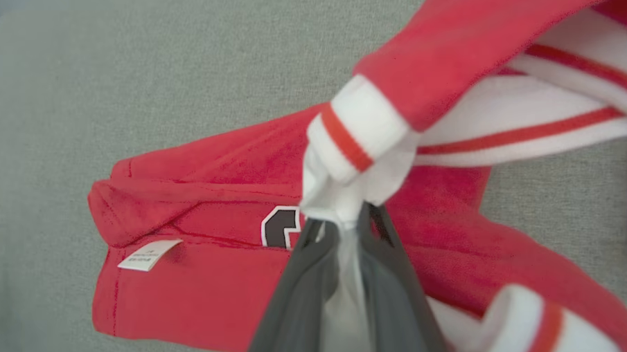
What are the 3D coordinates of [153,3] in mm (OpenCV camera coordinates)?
(-163, -176, 352)

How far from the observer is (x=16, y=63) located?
17.40 inches

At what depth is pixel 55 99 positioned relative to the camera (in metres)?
0.38

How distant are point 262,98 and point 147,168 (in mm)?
100

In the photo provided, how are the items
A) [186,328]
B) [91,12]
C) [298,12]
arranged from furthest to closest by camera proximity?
[91,12], [298,12], [186,328]

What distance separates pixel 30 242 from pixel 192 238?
0.714 ft

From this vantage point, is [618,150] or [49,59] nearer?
[618,150]

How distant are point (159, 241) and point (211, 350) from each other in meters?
0.09

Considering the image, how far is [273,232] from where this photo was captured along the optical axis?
219 mm

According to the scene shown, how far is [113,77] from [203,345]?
0.874ft

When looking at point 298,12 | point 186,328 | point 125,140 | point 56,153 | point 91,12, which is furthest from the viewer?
point 91,12

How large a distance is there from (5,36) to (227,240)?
0.51 m

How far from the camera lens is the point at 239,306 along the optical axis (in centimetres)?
21.6

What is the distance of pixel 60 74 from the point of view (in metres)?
0.39

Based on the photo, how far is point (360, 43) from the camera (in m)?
0.24

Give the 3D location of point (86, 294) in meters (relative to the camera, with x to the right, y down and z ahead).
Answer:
(-0.193, 0.102, 0.300)

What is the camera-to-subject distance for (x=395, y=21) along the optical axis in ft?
0.76

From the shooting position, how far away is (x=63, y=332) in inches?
12.21

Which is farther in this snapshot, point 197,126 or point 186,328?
point 197,126

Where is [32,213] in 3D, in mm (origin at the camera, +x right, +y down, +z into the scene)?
(-280, 37, 351)

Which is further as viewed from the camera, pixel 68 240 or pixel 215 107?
pixel 68 240

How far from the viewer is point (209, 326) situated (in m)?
0.22

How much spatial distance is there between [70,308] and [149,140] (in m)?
0.17
